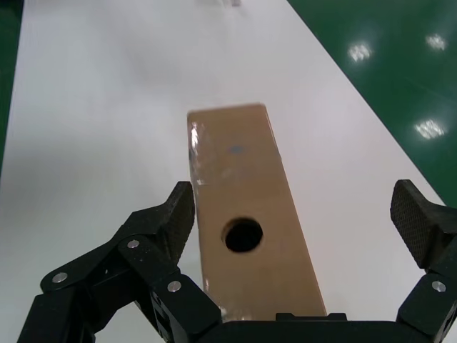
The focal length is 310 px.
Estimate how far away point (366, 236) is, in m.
0.423
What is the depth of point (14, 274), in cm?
36.1
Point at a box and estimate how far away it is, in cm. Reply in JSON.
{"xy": [244, 185], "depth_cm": 17.3}
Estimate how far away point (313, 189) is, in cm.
46.1
